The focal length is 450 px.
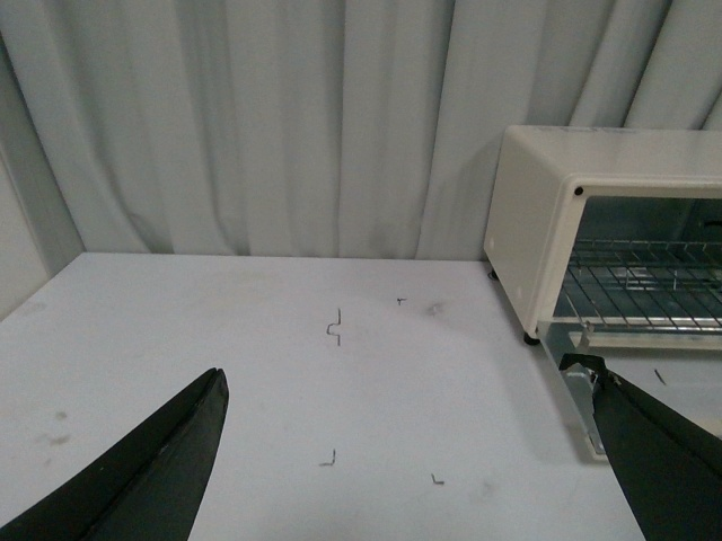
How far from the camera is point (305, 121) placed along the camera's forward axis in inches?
20.94

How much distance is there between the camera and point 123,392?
0.427 metres

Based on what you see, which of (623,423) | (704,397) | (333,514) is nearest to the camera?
(623,423)

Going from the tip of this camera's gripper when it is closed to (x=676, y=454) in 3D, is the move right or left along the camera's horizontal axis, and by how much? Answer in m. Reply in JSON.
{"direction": "right", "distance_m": 0.045}

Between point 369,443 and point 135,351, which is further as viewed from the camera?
point 135,351

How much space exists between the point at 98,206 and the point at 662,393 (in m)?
0.690

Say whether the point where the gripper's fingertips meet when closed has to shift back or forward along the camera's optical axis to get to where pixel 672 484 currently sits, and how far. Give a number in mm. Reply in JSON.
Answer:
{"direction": "back", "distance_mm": 24}

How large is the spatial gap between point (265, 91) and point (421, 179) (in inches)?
8.43

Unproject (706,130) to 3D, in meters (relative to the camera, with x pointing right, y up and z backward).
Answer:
(0.418, 0.177, -0.538)

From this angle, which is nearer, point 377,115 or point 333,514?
point 333,514

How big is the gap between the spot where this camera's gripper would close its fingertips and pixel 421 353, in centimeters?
39.3

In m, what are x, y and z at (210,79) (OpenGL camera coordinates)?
(-0.172, 0.227, -0.513)

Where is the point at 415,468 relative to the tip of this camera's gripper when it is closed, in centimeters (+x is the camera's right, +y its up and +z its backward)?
(3.6, -13.4, -26.2)

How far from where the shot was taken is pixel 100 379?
440mm

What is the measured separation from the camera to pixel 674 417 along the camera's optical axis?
0.082 metres

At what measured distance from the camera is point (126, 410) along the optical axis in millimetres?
408

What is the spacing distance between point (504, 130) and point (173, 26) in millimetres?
386

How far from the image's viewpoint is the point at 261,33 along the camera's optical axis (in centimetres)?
48.1

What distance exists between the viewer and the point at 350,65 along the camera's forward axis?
494 millimetres

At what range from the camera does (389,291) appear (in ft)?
1.903

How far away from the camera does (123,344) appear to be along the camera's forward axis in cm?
48.5

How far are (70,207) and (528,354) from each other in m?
0.607

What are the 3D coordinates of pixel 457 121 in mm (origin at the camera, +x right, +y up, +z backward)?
(113, 182, -524)

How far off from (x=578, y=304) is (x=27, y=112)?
2.216 ft

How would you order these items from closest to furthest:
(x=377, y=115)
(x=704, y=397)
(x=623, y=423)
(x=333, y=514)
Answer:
(x=623, y=423)
(x=333, y=514)
(x=704, y=397)
(x=377, y=115)

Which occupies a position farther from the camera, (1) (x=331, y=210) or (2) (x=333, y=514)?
(1) (x=331, y=210)

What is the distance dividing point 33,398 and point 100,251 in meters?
0.276
